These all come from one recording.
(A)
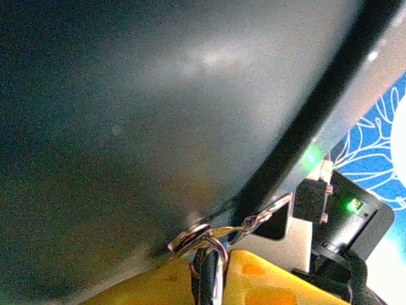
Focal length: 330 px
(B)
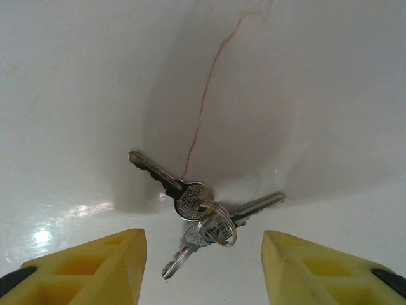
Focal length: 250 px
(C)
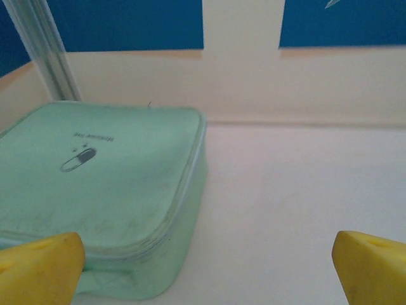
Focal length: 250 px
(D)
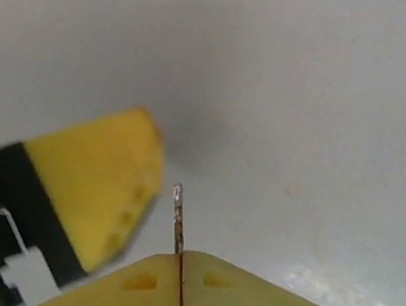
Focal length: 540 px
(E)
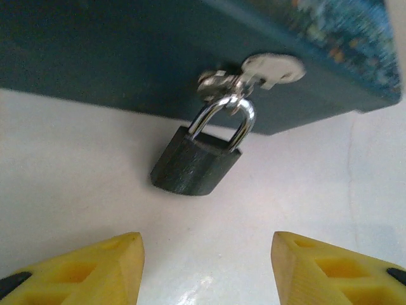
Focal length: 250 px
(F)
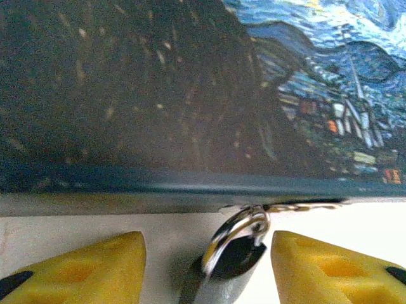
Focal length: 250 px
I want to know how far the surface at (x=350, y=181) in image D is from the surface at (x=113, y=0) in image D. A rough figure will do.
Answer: I get 16cm.
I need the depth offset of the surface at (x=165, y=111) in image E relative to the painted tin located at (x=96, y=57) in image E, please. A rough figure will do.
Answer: by 5cm
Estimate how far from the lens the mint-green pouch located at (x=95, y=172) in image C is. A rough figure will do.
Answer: Its depth is about 25cm.
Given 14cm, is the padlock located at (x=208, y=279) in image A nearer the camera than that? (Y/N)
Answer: Y
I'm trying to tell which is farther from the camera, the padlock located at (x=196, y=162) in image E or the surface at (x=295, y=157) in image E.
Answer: I'd go with the surface at (x=295, y=157) in image E.
